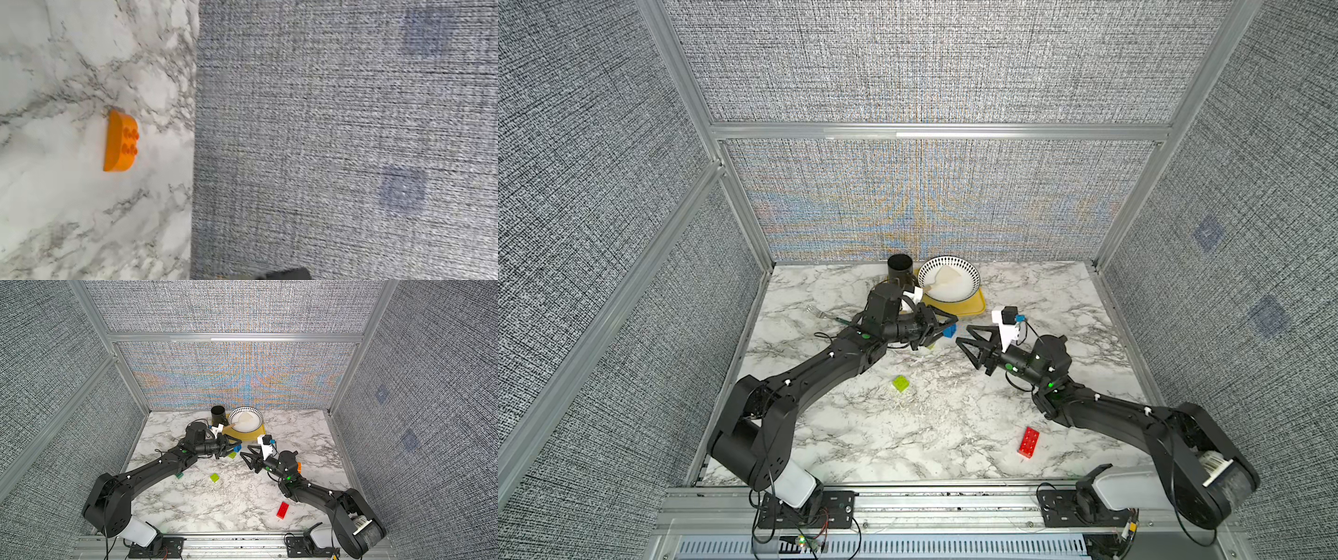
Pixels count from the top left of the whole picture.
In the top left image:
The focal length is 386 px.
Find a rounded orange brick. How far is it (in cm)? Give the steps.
Pixel: (120, 142)
Edge pixels: (119, 171), (124, 113)
Size in the image = sqrt((124 - 119)^2 + (171 - 113)^2) = 58 px
Real size: about 6.0 cm
Distance from the camera = focal length * real size / size in the image = 386 * 6.0 / 58 = 39.9 cm
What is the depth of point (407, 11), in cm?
56.7
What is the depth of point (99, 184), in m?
0.41
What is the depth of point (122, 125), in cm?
40.2
